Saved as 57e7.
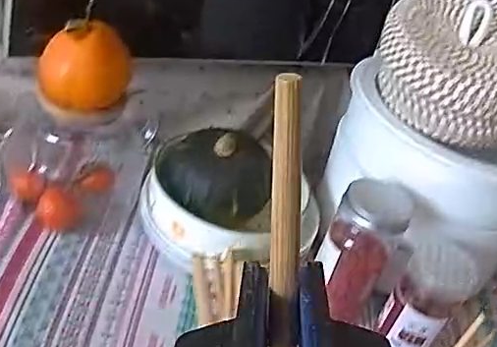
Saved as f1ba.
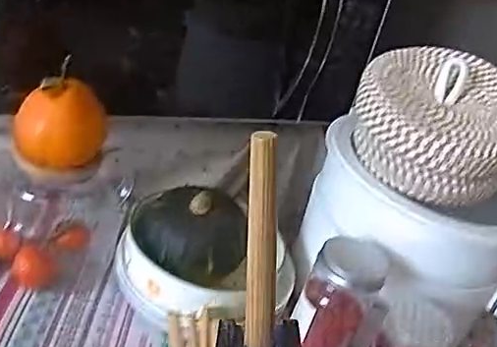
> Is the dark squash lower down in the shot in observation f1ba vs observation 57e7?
Yes.
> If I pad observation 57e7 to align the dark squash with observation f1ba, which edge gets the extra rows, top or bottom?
Top.
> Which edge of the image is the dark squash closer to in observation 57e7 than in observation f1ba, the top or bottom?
Top.
